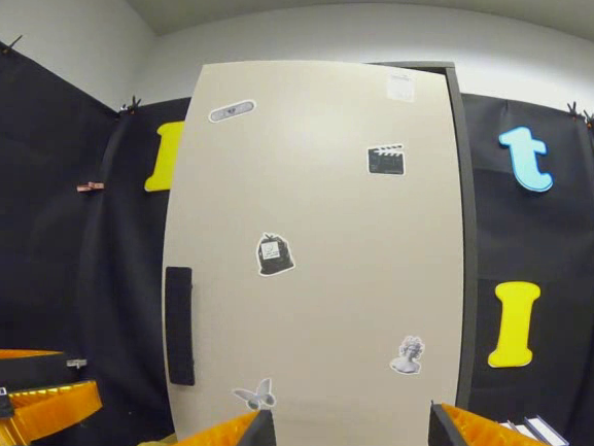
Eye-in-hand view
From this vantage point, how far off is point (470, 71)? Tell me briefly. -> About 41 inches.
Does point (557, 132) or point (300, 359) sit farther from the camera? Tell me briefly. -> Point (557, 132) is deeper.
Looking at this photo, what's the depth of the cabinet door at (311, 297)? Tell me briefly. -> Maybe 14 inches.
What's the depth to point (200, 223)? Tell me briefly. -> Point (200, 223) sits about 15 inches away.
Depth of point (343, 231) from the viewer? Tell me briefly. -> That's 14 inches.
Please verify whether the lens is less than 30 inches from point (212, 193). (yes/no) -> Yes
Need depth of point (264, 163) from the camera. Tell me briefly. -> I'd estimate 15 inches.
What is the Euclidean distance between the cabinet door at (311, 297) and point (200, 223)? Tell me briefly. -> About 6 inches.
